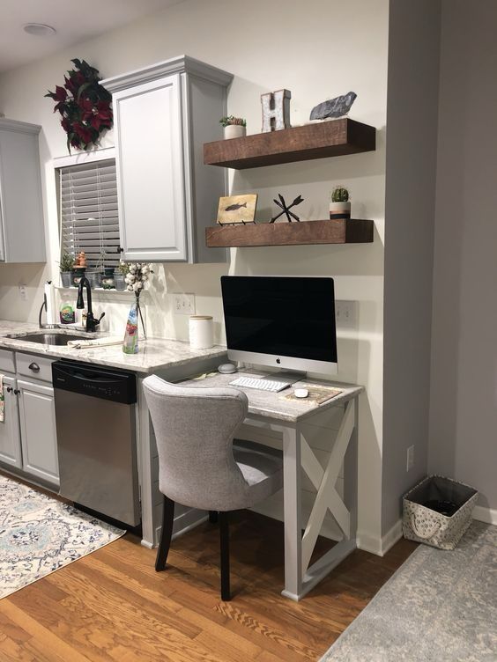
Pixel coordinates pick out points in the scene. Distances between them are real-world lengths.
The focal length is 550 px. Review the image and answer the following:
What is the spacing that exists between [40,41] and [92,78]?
1.52 ft

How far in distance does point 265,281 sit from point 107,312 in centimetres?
153

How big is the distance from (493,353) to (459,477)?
0.70 meters

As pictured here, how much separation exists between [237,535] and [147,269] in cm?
160

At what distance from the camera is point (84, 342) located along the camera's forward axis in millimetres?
3242

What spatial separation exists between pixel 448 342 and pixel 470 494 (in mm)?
783

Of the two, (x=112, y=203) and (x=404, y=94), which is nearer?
(x=404, y=94)

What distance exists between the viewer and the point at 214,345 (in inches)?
123

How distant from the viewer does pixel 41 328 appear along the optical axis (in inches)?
156

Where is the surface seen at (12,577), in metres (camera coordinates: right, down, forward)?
(-1.05, 1.10, 2.45)

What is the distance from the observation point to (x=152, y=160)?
2.88 m

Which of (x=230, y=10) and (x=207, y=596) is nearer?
(x=207, y=596)

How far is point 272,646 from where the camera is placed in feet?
6.63

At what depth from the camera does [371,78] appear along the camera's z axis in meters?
2.41

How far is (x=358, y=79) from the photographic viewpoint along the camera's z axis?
2.45 meters

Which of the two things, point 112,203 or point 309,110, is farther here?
point 112,203

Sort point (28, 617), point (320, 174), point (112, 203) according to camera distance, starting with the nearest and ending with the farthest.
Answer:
point (28, 617) → point (320, 174) → point (112, 203)

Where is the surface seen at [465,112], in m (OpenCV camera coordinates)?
(1.06, -1.07, 2.69)

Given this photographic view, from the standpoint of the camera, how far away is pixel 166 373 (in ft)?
8.86

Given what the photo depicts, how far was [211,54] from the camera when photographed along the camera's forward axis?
9.69ft

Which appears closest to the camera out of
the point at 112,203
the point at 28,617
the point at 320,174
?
the point at 28,617

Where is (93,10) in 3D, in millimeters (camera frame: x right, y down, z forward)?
(-879, -1826, 3137)

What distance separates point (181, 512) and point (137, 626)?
74 cm
